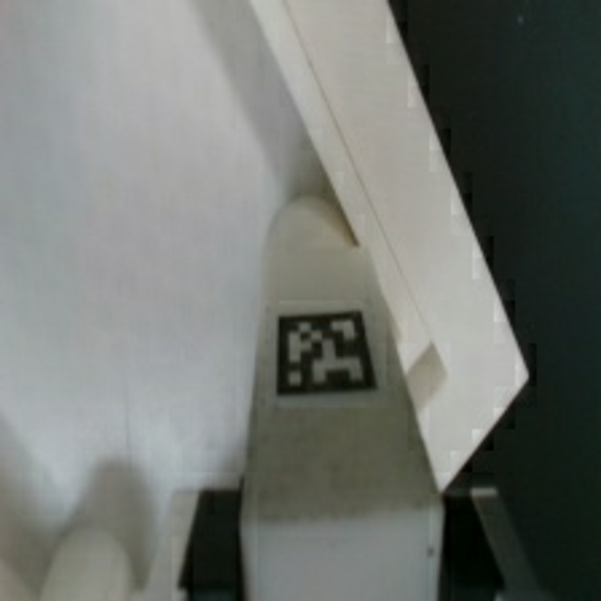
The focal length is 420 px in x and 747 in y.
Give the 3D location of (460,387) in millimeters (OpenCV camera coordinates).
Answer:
(50, 17, 138)

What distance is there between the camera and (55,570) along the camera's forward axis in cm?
16.9

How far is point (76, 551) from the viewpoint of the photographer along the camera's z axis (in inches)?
6.63

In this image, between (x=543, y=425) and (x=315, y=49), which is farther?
(x=543, y=425)

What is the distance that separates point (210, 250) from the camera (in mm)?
149

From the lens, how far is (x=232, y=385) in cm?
16.1

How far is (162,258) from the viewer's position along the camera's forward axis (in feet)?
0.486

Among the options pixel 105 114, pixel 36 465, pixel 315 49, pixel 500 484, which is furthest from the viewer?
pixel 500 484

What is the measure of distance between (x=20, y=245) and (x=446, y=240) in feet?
0.456

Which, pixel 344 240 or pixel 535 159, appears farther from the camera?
pixel 535 159

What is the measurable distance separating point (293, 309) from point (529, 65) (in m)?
0.105

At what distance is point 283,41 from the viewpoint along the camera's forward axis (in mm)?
111

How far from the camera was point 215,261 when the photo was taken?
0.150 meters

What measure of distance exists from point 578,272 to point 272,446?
14.7cm

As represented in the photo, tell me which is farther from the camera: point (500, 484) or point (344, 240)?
point (500, 484)

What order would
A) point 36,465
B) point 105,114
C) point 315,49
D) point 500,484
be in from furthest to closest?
point 500,484 > point 36,465 > point 105,114 > point 315,49

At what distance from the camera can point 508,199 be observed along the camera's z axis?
15.5 cm

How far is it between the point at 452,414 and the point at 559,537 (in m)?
0.095

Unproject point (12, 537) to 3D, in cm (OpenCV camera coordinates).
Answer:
(-11.1, 5.2, 16.0)

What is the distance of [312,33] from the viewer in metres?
0.111

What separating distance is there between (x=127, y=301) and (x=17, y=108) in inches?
1.86

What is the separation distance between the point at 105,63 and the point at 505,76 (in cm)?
13.1

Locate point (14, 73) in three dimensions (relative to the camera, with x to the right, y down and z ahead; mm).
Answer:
(-90, -39, 131)
